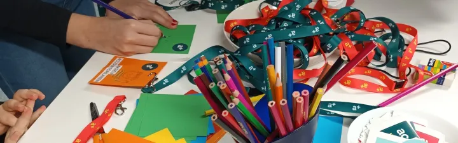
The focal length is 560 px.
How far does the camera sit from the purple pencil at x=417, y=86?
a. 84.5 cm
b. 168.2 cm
a
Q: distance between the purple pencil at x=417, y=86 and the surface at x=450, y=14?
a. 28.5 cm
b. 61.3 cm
a
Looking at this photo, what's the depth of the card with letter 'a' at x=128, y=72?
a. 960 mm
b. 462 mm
a
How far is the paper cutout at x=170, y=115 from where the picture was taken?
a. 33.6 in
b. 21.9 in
a
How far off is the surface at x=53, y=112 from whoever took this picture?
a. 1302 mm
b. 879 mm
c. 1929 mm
b
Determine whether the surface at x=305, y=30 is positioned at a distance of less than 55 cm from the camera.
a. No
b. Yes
a
